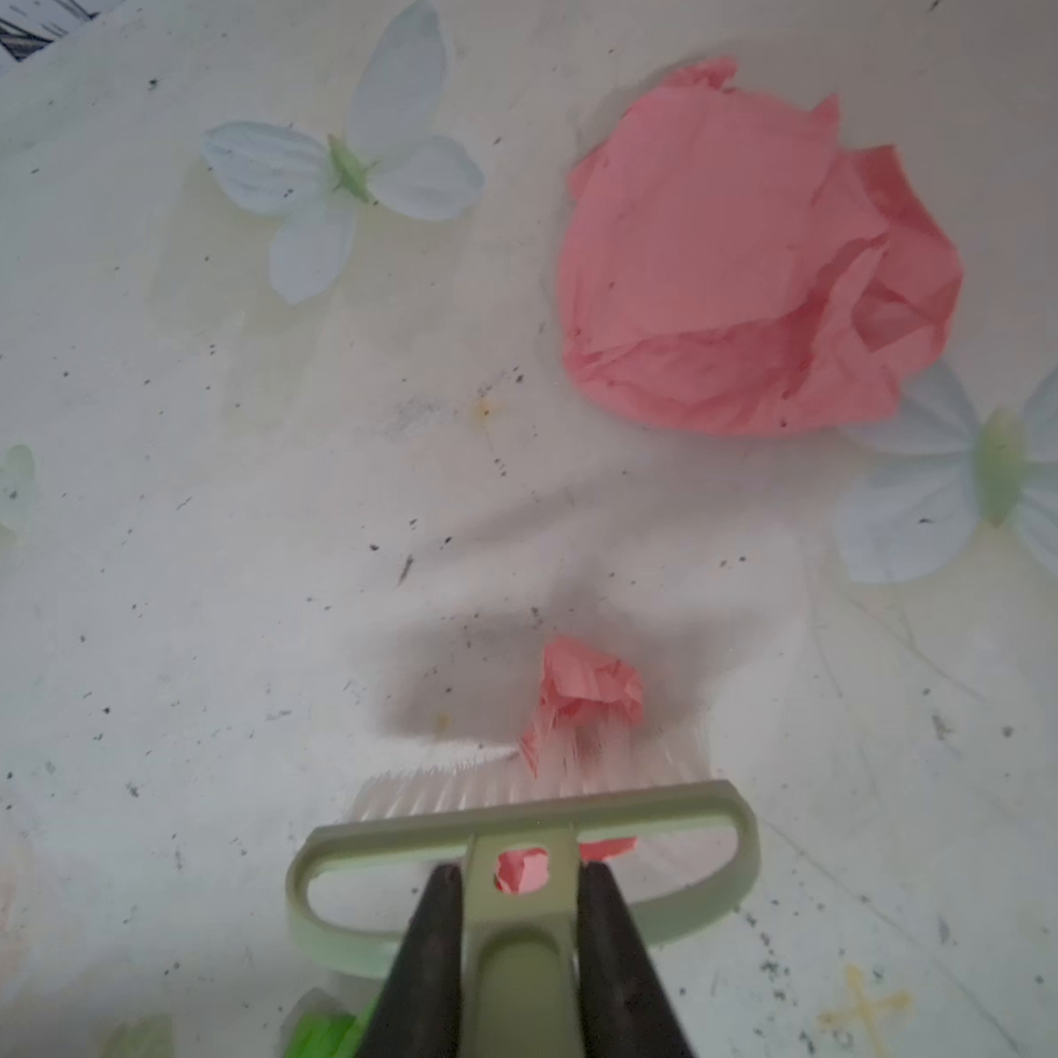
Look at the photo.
Does a 30cm opening suffice to grasp the large pink wad located at [758, 277] across its width? True or false?
Answer: True.
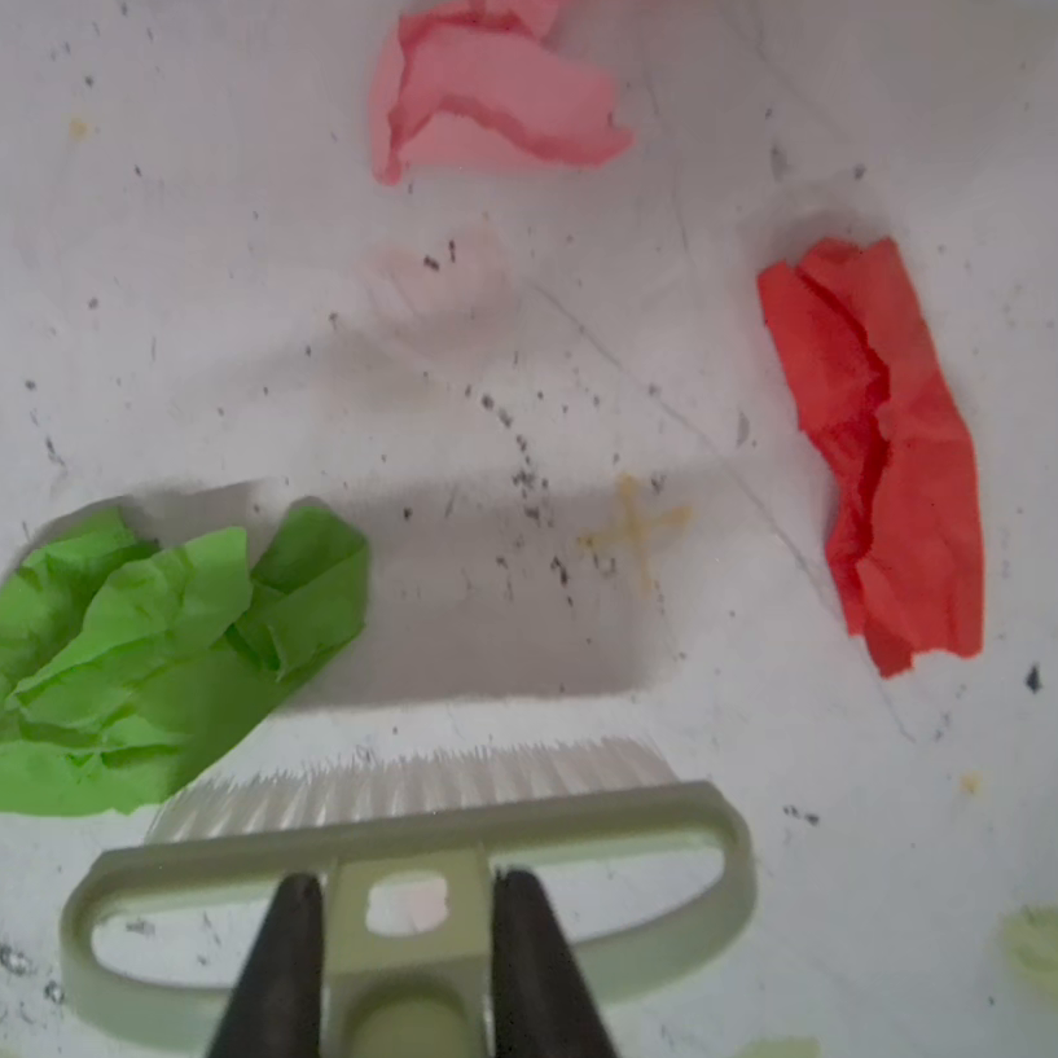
Does a 4.6cm opening suffice to grasp the red scrap located at [843, 320] across its width? True or false?
Answer: True.
